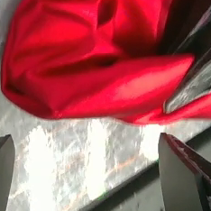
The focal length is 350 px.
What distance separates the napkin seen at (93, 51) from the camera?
166 mm.
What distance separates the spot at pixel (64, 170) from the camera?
215 mm.
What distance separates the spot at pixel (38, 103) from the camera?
156 mm.
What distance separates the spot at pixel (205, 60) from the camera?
210 mm.
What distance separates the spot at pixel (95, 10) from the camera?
164 mm.
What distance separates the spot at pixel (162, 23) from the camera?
209 mm.
